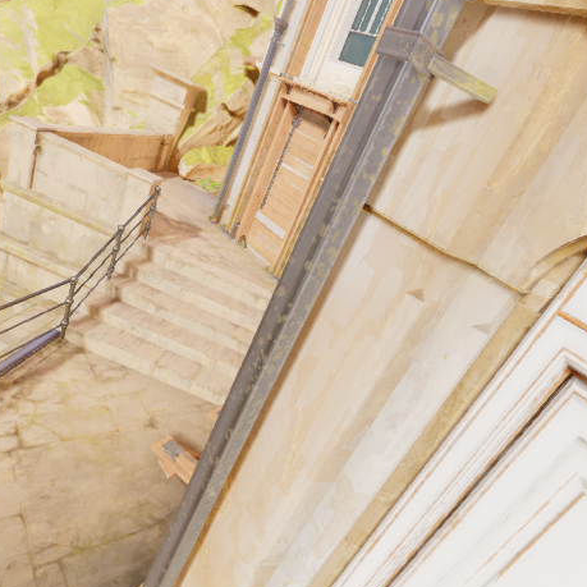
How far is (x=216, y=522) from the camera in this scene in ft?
7.55

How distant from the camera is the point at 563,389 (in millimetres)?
1420

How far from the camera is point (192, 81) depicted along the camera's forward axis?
12798 mm

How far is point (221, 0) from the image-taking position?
44.0 ft

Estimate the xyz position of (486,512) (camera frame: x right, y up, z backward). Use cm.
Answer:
(76, -87, -156)

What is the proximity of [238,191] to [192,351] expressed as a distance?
16.4 ft

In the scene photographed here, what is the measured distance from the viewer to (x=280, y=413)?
1963 mm

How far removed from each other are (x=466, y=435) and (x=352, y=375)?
0.49 m

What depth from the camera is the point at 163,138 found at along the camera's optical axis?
40.5 feet

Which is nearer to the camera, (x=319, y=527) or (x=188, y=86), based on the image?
(x=319, y=527)

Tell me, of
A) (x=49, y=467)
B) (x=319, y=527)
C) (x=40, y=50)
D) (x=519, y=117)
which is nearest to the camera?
(x=519, y=117)

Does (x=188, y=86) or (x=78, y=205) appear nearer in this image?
(x=78, y=205)

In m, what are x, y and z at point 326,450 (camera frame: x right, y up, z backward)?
(0.15, -0.71, -1.79)

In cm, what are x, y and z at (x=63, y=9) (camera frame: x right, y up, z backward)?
(-750, 918, -1393)

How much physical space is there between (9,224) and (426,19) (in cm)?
856

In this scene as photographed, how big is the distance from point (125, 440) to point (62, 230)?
4.58 metres

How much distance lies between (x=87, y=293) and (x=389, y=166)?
5754 millimetres

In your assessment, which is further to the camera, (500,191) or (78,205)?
(78,205)

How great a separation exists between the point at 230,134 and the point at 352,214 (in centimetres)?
1335

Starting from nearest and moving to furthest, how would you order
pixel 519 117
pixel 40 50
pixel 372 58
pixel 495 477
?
1. pixel 519 117
2. pixel 495 477
3. pixel 372 58
4. pixel 40 50

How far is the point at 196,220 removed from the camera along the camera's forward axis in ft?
33.0

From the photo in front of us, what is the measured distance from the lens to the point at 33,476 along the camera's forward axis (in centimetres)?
399

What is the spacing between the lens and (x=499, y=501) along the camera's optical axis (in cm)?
153
